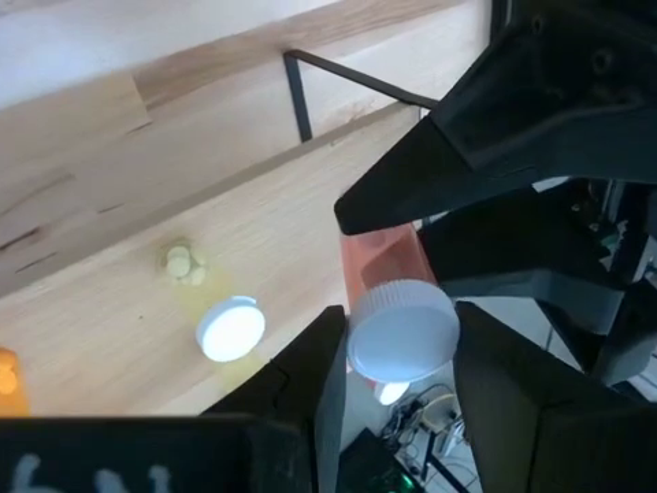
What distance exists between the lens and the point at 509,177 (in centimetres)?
10.7

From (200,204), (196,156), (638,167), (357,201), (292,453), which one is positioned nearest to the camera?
(292,453)

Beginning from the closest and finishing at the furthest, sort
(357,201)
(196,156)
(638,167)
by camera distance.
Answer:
(638,167) → (357,201) → (196,156)

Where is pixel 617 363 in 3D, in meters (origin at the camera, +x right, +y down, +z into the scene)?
(0.104, 0.042, 0.153)

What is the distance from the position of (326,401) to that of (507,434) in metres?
0.031

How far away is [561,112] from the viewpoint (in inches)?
3.87

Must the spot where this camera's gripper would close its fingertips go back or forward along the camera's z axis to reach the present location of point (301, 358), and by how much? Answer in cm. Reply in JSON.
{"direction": "back", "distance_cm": 3.2}

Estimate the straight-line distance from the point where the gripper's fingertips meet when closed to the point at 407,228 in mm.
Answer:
30

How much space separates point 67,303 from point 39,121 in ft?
0.501

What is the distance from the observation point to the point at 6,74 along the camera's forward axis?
262 mm

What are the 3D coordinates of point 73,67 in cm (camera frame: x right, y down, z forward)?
(-15.8, -11.1, 27.9)

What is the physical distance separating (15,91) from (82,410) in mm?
190

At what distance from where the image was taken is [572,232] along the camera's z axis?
143 mm

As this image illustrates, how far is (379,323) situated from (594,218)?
9.4cm

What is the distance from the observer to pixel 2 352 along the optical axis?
18.3 cm

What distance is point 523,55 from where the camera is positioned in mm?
116

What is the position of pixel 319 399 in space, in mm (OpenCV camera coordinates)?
(-1, 24, 70)

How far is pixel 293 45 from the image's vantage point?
35.8 cm

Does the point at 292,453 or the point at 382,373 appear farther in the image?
the point at 382,373

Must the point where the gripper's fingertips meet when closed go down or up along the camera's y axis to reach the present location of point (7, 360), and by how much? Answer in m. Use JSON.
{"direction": "down", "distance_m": 0.027}

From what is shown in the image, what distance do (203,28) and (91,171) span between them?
0.417 feet

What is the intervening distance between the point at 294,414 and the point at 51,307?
0.552 feet

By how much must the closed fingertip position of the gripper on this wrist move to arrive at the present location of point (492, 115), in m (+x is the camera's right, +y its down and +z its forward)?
(0.028, -0.053, 0.007)

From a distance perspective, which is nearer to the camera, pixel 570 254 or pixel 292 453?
pixel 292 453

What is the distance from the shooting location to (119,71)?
0.295m

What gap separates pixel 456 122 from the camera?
0.385 feet
